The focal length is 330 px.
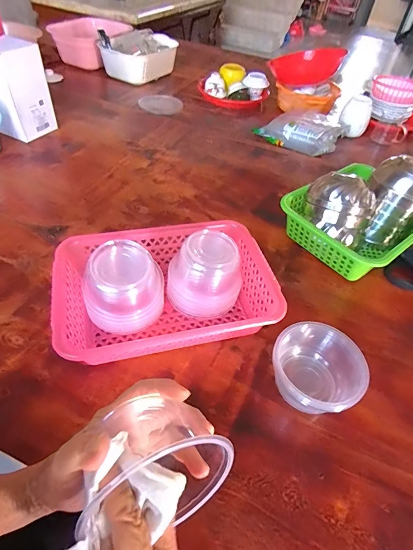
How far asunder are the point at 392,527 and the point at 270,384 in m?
0.198

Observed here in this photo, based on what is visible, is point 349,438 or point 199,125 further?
point 199,125

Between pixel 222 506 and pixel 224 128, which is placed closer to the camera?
pixel 222 506

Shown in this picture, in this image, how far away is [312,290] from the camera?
1.937ft

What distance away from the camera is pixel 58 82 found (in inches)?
48.34

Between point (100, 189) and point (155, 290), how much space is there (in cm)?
37.6

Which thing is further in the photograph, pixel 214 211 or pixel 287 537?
pixel 214 211

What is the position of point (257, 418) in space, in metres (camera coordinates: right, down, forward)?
(0.065, 0.184, 0.430)

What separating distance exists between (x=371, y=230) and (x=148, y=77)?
1.024m

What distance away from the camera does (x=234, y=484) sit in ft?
1.244

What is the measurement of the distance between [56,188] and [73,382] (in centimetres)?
47.9

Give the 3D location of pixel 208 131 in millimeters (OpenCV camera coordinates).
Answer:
(6, -426, 993)

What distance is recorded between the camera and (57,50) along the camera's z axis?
4.349ft

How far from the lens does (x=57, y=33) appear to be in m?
1.325

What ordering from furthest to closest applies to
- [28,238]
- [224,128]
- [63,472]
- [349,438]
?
1. [224,128]
2. [28,238]
3. [349,438]
4. [63,472]

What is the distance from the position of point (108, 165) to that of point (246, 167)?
1.135ft

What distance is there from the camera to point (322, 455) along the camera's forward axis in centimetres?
40.6

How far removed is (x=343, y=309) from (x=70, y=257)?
45.4cm

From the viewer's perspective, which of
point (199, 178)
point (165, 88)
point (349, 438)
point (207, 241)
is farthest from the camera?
point (165, 88)

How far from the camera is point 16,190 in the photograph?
729 mm

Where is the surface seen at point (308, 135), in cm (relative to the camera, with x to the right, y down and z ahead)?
(28.0, -38.5, 91.9)

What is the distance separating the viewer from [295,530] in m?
0.357

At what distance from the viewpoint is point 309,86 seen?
1.110 meters
